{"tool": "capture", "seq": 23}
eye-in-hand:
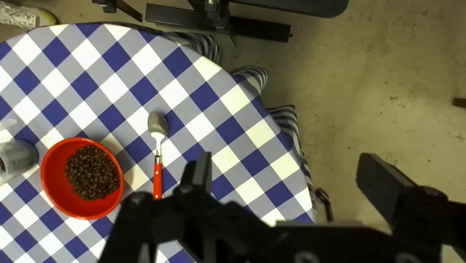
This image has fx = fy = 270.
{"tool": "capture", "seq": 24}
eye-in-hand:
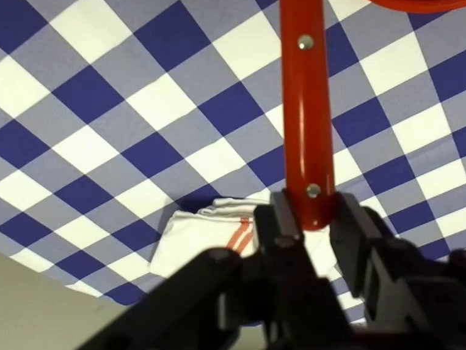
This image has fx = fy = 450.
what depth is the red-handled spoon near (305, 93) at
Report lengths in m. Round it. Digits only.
0.16

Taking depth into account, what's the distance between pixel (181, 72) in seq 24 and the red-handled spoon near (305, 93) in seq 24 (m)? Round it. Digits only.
0.21

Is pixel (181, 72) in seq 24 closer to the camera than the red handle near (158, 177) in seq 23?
yes

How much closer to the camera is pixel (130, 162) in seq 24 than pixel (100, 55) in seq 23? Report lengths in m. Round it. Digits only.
0.09

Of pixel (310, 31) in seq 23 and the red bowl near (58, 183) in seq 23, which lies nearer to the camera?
red bowl near (58, 183) in seq 23

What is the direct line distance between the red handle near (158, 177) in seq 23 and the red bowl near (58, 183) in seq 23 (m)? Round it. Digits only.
0.20

